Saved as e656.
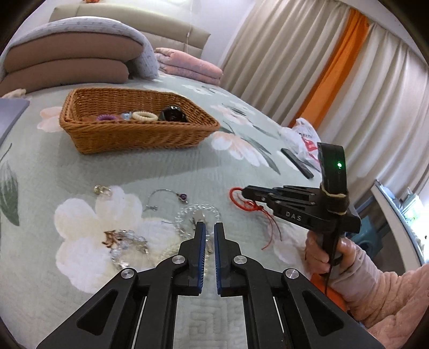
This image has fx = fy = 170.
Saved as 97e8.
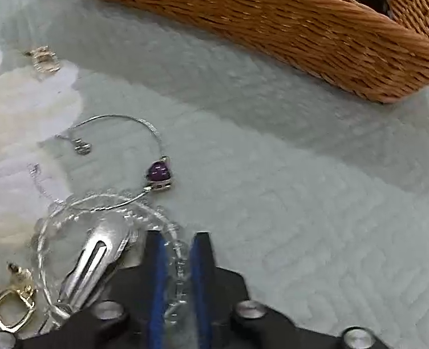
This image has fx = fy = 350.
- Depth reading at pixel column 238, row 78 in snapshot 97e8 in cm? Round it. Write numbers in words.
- Nineteen centimetres.
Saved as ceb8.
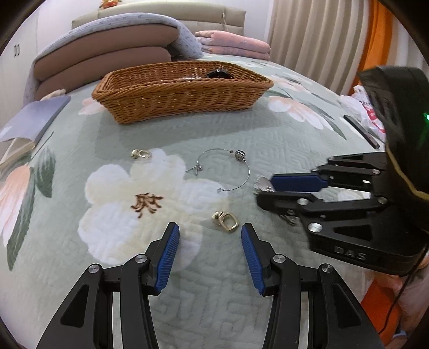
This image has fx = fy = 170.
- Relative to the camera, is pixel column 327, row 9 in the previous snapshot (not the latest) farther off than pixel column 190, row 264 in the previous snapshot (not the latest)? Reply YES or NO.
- YES.
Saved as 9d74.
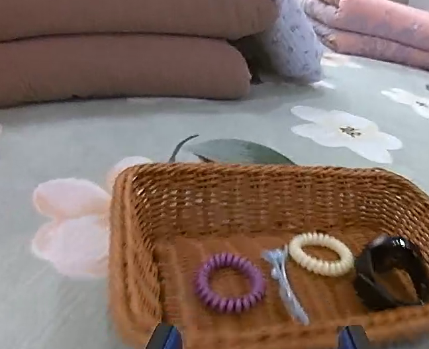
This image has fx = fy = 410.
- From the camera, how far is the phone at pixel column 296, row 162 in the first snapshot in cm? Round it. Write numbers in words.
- Fifty-six centimetres.
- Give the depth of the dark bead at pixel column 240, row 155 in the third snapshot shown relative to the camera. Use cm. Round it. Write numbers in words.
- Eighteen centimetres.
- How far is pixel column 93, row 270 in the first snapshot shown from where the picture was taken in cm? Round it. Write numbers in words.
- Eleven centimetres.
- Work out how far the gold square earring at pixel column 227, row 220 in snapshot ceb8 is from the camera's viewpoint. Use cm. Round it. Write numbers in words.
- Thirteen centimetres.
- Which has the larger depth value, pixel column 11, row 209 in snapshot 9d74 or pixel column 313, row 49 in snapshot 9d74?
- Pixel column 313, row 49 in snapshot 9d74.
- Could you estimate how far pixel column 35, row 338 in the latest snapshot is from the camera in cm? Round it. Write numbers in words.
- Twenty-five centimetres.
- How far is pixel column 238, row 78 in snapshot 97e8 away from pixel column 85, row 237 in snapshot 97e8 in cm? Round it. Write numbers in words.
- Twelve centimetres.
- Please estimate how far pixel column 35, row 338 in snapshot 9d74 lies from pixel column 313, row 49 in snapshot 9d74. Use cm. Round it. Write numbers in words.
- Sixty-nine centimetres.
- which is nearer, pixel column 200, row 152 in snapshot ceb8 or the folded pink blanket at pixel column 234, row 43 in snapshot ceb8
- Pixel column 200, row 152 in snapshot ceb8.
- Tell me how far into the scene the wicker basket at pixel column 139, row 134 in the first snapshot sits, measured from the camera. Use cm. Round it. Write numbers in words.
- Twenty-one centimetres.
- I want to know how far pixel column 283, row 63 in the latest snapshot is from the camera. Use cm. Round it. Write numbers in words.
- Seventy-seven centimetres.
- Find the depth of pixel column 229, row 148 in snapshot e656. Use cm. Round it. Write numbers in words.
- Forty centimetres.
